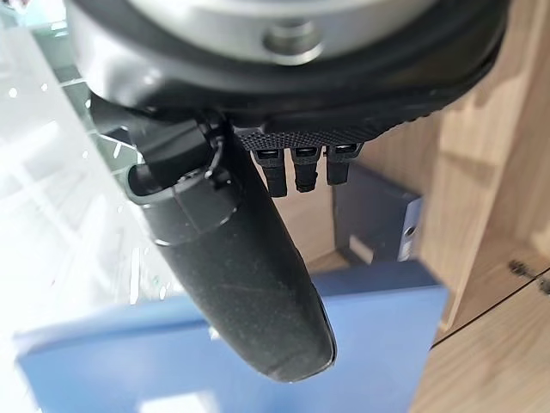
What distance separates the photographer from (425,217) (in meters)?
0.45

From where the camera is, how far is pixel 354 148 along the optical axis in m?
0.11

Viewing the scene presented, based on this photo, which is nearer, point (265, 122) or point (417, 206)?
point (265, 122)

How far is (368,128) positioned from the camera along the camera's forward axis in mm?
73

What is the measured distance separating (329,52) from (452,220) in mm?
457

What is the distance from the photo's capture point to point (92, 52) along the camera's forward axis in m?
0.05

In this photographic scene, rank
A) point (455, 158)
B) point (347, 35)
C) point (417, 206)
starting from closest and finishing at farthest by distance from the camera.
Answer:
1. point (347, 35)
2. point (455, 158)
3. point (417, 206)

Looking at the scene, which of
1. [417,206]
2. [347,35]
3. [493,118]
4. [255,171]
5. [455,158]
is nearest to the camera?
[347,35]

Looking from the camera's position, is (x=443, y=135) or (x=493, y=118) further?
(x=443, y=135)

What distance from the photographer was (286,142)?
0.278 feet

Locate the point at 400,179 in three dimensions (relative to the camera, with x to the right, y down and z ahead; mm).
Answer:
(230, -65, 475)

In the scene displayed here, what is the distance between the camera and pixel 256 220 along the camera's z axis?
6.4 centimetres

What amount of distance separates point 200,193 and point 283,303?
0.127 feet

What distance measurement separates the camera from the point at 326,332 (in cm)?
8.8

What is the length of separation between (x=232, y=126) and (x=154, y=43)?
0.02m

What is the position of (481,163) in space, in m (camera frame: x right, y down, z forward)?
(0.272, -0.068, 0.339)

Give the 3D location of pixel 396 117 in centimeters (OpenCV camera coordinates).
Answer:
(3.0, -2.4, 6.3)

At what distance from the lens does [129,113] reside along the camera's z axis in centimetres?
5.7

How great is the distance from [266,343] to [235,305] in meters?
0.02

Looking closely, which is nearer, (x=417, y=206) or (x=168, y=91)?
(x=168, y=91)

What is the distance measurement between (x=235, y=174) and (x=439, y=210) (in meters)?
0.46

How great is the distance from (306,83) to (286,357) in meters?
0.08

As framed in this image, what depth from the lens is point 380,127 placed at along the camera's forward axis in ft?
0.24
